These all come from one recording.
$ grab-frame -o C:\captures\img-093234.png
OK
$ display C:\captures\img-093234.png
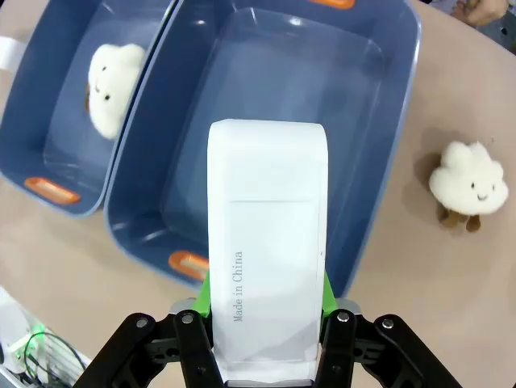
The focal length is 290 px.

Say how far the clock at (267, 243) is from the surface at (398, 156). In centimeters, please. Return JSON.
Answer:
{"value_cm": 22.4}
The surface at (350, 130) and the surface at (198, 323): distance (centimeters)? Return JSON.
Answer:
{"value_cm": 23.5}
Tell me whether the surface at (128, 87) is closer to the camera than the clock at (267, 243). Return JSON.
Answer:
{"value": false}
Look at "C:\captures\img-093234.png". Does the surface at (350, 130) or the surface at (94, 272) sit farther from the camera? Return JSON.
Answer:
{"value": "surface at (94, 272)"}
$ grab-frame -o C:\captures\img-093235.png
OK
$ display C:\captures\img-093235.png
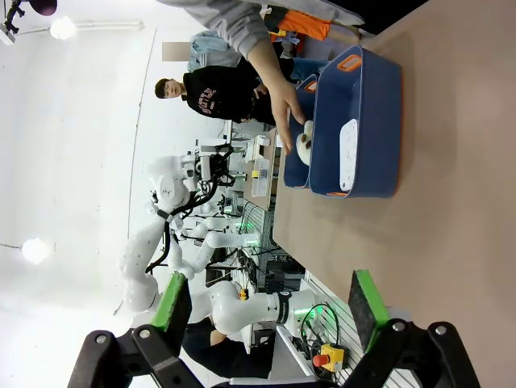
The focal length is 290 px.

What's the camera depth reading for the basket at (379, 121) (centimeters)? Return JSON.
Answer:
{"value_cm": 43.9}
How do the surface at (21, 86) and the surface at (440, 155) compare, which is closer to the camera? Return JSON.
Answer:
{"value": "surface at (440, 155)"}
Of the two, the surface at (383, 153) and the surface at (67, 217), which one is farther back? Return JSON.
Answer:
{"value": "surface at (67, 217)"}
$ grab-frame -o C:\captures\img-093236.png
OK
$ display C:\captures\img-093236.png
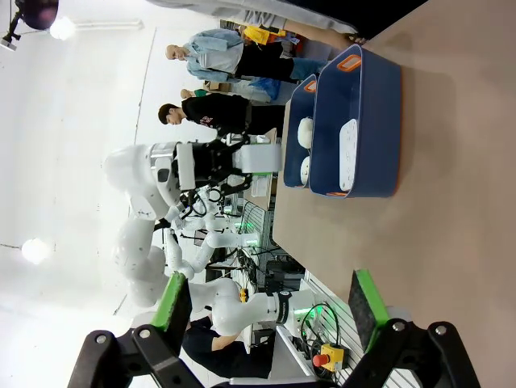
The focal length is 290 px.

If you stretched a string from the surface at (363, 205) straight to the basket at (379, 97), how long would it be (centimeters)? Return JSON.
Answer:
{"value_cm": 22.9}
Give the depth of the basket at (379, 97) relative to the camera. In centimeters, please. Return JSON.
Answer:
{"value_cm": 43.5}
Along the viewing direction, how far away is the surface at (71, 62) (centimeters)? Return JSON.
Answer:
{"value_cm": 428.7}
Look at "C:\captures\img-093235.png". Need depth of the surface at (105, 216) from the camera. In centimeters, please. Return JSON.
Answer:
{"value_cm": 475.6}
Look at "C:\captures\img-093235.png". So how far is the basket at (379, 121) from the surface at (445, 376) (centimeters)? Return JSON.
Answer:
{"value_cm": 43.7}
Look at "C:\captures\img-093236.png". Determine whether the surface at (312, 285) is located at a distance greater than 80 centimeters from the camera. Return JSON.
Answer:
{"value": true}
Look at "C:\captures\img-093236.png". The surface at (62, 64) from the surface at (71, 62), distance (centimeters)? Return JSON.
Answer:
{"value_cm": 20.9}
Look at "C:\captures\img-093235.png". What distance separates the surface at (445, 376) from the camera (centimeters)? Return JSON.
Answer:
{"value_cm": 6.7}
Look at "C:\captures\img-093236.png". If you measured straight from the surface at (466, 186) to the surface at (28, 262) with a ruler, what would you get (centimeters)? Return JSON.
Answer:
{"value_cm": 622.1}
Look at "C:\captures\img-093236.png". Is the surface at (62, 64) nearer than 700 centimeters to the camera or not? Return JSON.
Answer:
{"value": true}
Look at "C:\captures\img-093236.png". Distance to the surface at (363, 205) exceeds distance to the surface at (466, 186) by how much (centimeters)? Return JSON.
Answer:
{"value_cm": 25.9}
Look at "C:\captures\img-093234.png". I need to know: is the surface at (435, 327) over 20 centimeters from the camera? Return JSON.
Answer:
{"value": true}
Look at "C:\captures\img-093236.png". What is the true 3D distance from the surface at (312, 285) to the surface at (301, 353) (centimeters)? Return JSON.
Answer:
{"value_cm": 29.4}
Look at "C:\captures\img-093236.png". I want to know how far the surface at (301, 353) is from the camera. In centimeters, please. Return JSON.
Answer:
{"value_cm": 108.3}
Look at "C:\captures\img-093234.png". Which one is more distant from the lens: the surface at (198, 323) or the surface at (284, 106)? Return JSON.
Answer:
{"value": "surface at (284, 106)"}
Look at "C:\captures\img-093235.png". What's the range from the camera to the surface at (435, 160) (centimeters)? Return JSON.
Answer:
{"value_cm": 37.9}
